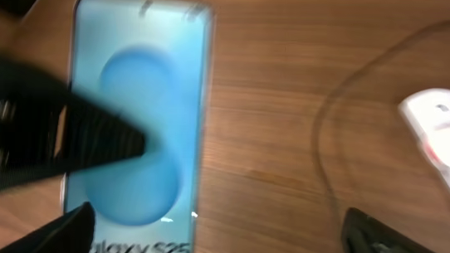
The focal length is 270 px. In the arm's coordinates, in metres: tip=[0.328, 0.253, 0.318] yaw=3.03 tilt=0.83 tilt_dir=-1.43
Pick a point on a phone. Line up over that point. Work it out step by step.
Phone: pixel (142, 35)
Going straight down, the gripper lands at: (278, 224)
Offset right in the image ≈ -0.038 m
Offset up in the image ≈ 0.085 m
Image right, in the arm's axes = (cos(yaw), sin(yaw)) = (cos(3.03), sin(3.03)) = (-0.994, 0.111)
Image up, in the arm's axes = (-sin(yaw), cos(yaw)) = (-0.111, -0.994)
Move = offset right × image right + offset up × image up = -0.038 × (-0.994, 0.111) + 0.085 × (-0.111, -0.994) = (0.028, -0.089) m
Target = tip + move = (0.328, 0.253) + (0.028, -0.089) = (0.356, 0.164) m
Distance to move = √(0.028² + (-0.089)²) = 0.093 m
Lined up to begin with (within 0.02 m)? 0.093 ≥ 0.02, so no
